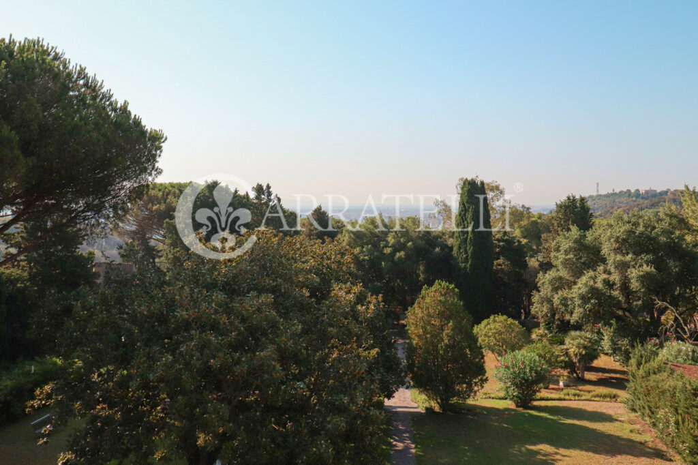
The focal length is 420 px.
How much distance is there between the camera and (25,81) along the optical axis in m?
9.66

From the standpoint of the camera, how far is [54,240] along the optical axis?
1698 centimetres

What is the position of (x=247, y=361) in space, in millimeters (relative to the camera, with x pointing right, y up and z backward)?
(-1463, -1867, -6105)

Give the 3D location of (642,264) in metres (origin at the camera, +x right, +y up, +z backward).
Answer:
(11.72, -1.29, -16.88)

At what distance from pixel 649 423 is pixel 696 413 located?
2218mm

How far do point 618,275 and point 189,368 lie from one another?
17.6 meters

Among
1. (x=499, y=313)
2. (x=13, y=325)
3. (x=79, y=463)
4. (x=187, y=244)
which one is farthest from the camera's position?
(x=499, y=313)

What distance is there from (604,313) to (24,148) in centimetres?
2067

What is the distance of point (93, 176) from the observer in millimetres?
11273

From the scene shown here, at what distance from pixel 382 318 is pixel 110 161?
28.4 ft

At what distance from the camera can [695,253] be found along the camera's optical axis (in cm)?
1705

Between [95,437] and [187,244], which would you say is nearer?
[95,437]

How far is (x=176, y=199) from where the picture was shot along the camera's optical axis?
3042 cm

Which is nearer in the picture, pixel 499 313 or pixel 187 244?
pixel 187 244

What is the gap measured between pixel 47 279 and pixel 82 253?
6.05 ft

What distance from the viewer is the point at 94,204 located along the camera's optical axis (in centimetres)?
1238

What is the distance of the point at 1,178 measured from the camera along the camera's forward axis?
28.3 feet

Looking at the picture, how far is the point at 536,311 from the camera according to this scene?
70.7 feet

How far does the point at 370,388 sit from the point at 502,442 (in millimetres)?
5669

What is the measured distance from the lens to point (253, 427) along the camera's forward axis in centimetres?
621

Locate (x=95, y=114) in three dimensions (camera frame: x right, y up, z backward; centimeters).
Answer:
(-667, 312, -1113)

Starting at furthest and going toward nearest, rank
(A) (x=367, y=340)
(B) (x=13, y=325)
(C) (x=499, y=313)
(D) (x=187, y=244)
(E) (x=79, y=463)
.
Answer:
(C) (x=499, y=313), (D) (x=187, y=244), (B) (x=13, y=325), (A) (x=367, y=340), (E) (x=79, y=463)

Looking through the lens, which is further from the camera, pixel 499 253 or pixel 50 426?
pixel 499 253
